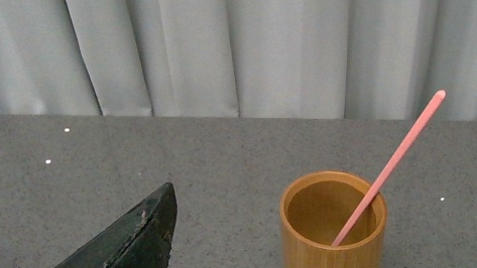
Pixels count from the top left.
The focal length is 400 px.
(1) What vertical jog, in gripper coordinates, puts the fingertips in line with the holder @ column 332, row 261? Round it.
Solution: 17 centimeters down
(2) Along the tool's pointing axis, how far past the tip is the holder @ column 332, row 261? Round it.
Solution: 11 centimeters
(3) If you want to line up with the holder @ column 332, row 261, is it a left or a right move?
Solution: Right
